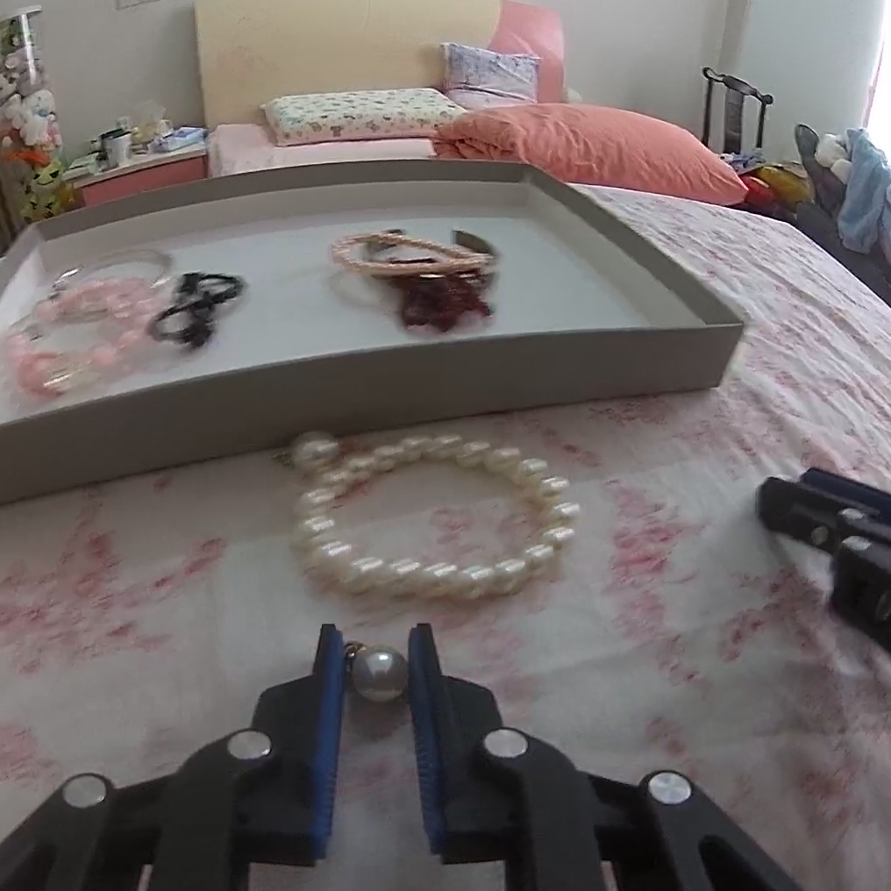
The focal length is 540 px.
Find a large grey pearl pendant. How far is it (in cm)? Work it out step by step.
Location: (375, 669)
Endpoints: (378, 645), (378, 702)
Size in the image = 702 − 645 = 57 px
Actual size ≈ 1.3 cm
Distance = focal length × actual size ÷ size in the image = 540 × 1.3 ÷ 57 = 12.3 cm
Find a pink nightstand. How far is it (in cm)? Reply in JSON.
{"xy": [151, 171], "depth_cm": 141.9}
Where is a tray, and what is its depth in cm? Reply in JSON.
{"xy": [599, 313], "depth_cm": 22.8}
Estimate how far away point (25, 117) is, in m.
1.170
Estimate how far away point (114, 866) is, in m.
0.058
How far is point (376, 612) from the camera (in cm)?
13.6
